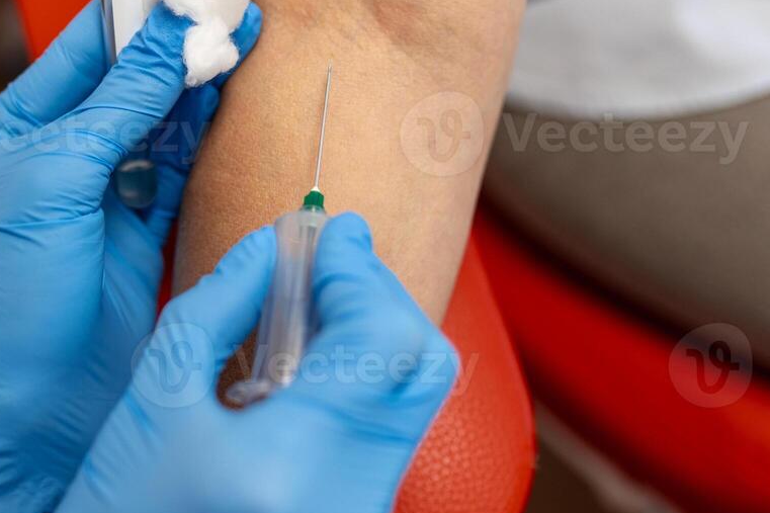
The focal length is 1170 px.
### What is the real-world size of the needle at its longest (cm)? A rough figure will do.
4

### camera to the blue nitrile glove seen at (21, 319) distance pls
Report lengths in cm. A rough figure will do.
33

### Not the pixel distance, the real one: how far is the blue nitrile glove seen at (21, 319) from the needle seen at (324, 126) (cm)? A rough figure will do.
10

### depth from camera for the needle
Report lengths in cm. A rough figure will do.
32

